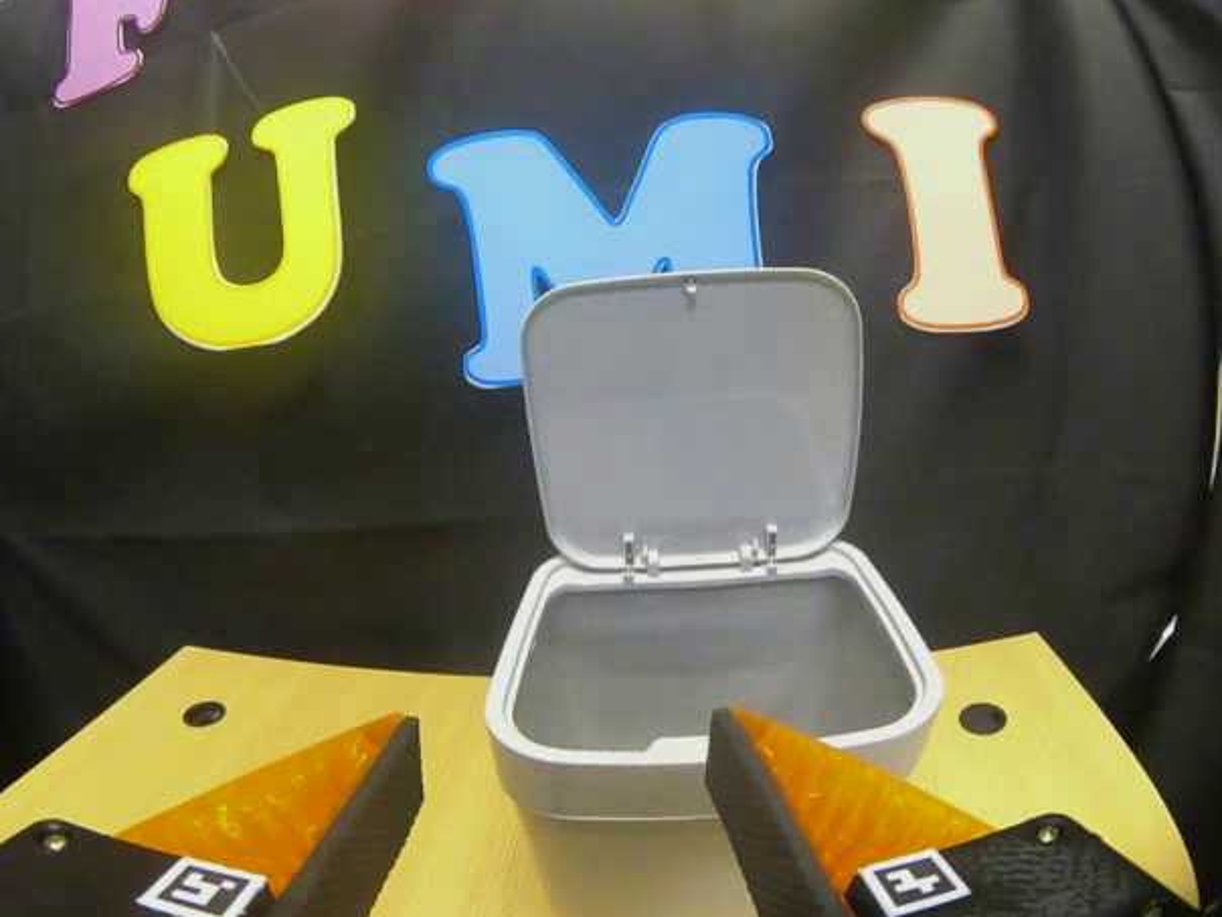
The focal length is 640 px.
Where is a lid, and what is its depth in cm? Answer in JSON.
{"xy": [686, 367], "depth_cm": 34.0}
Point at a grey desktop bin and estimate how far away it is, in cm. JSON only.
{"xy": [705, 604], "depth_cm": 37.8}
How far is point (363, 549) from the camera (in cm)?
65.9
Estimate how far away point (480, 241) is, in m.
0.57
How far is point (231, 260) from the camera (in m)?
0.55
